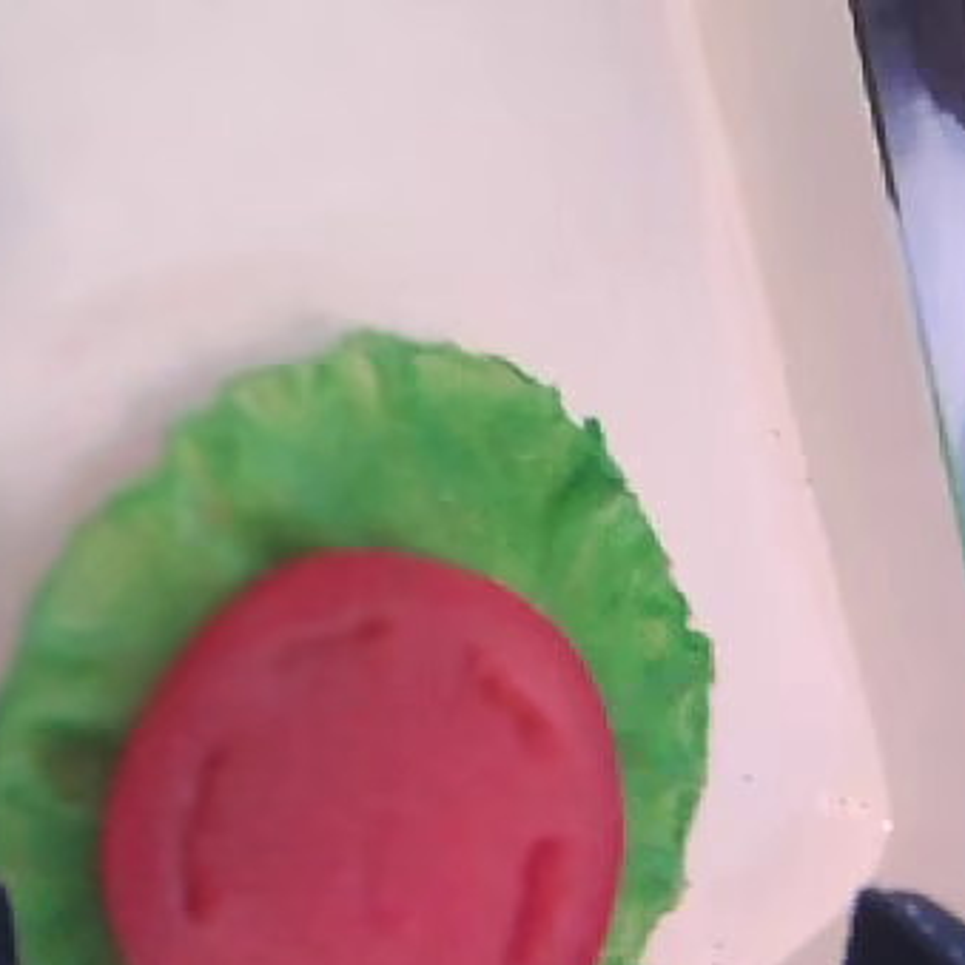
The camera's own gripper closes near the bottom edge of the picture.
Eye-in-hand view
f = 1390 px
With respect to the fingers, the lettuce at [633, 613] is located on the right.
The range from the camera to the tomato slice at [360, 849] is 182 millimetres.
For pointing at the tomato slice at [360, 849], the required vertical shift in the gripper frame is down.
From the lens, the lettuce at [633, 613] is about 232 millimetres away.
